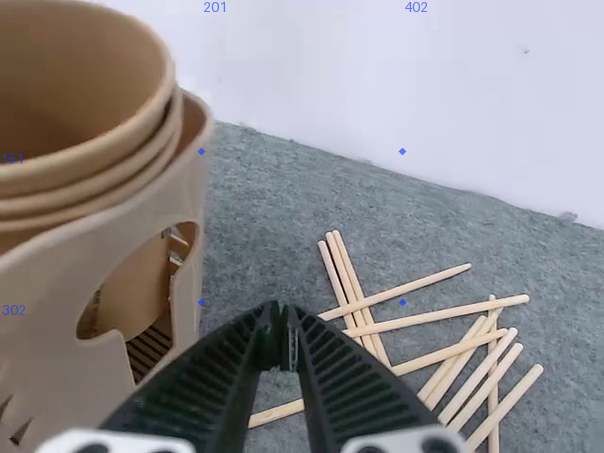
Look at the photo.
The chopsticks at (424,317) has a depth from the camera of 299mm.
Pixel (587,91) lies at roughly 342mm from the camera.
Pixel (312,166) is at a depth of 406mm.
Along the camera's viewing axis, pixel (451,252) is 352mm out.
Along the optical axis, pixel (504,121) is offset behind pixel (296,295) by 76mm.
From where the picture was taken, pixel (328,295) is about 303mm away.
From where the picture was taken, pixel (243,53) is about 383mm away.
